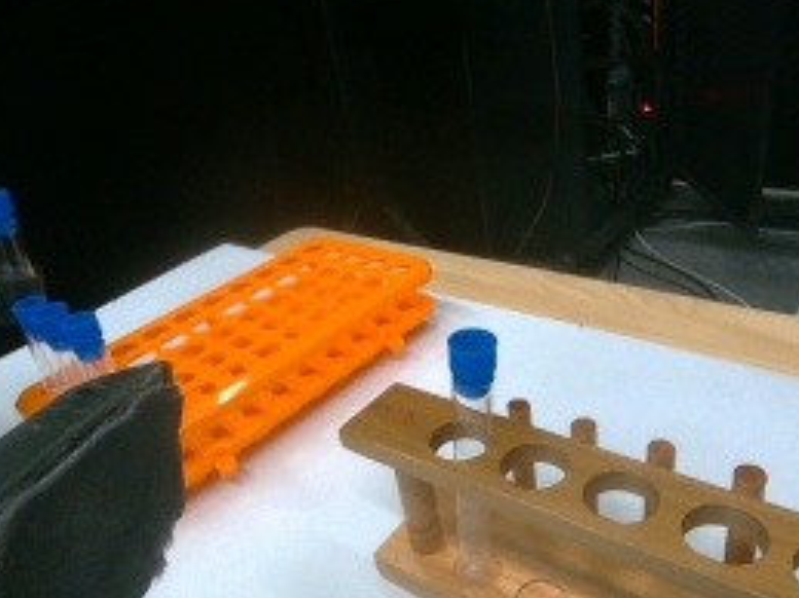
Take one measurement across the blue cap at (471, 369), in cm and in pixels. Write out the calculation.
Real span ≈ 2.2 cm
Edges: (471, 328), (471, 396)
Span in the image = 396 - 328 = 68 px
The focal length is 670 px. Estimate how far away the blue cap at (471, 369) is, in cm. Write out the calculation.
Depth = focal length × real span / span in the image = 670 × 2.2 / 68 = 21.7 cm
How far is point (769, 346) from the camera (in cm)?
42.8
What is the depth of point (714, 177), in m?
1.774
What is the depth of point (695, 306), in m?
0.482
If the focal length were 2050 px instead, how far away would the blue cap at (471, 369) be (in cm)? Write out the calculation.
Depth = focal length × real span / span in the image = 2050 × 2.2 / 68 = 66.3 cm
